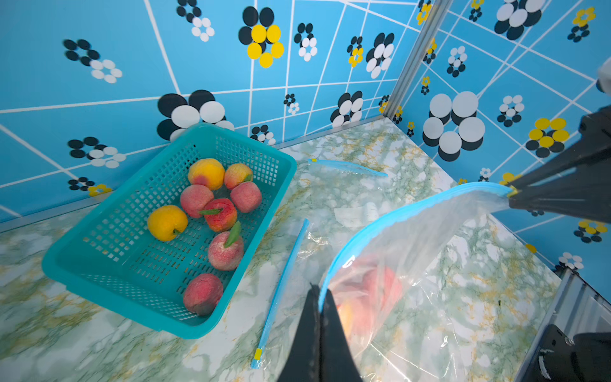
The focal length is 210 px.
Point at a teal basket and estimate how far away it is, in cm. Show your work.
Location: (130, 272)
Endpoints: (115, 191), (251, 259)
Apparent size = √((251 - 115)² + (259 - 191)²) = 152 px
Physical size ≈ 27.4 cm
Depth = focal length × physical size / apparent size = 210 × 27.4 / 152 = 37.9 cm
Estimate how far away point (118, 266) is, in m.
0.39
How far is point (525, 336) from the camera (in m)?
0.47
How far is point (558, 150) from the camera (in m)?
0.56
